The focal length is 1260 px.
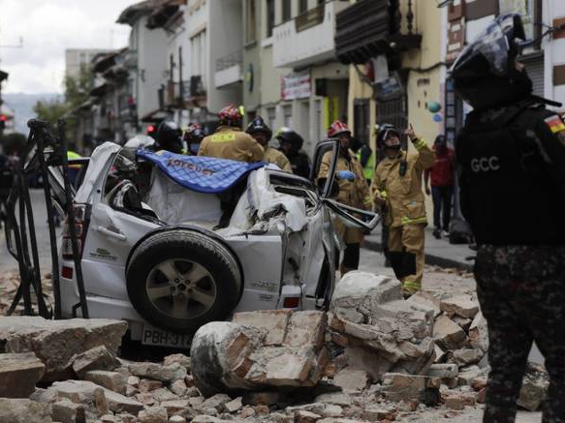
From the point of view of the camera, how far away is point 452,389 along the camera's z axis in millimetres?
7513

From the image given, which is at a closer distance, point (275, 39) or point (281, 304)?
point (281, 304)

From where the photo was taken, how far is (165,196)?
9786mm

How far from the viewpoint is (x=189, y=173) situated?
31.2 ft

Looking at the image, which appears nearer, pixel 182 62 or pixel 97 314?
pixel 97 314

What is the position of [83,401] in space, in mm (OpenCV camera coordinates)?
(-1030, 985, 6523)

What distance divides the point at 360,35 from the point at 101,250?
61.3ft

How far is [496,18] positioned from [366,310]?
2928 millimetres

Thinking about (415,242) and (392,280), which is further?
(415,242)

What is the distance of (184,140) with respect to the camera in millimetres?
13464

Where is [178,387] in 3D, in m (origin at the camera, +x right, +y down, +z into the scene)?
(-0.61, 1.04, 7.42)

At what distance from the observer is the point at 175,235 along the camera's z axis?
831 cm

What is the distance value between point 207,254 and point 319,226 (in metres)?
1.22

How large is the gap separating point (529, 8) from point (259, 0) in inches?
884

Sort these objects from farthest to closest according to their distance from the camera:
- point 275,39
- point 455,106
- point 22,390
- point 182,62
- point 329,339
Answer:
1. point 182,62
2. point 275,39
3. point 455,106
4. point 329,339
5. point 22,390

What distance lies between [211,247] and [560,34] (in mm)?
11289

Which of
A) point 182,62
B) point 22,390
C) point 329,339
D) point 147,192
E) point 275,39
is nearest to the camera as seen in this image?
point 22,390

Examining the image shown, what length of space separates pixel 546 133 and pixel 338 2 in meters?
25.4

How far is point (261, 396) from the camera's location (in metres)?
6.88

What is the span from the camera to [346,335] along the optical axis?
297 inches

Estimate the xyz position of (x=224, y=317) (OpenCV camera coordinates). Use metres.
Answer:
(-0.39, 0.71, 8.39)

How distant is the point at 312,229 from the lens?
352 inches

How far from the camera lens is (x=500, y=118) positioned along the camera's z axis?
189 inches
